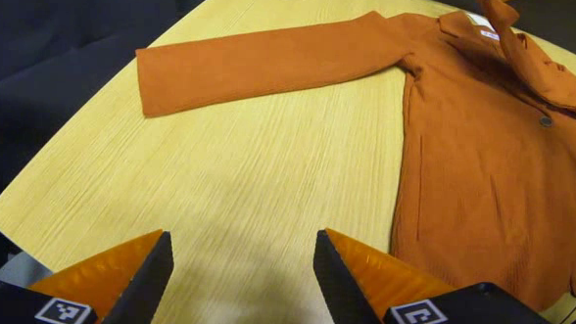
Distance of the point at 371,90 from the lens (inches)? 14.1 inches
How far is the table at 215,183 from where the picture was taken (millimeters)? 259 millimeters
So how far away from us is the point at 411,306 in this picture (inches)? 3.2 inches
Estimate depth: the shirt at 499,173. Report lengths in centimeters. 28.8 centimeters
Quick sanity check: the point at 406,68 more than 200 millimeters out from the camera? yes
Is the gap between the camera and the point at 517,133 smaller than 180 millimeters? no
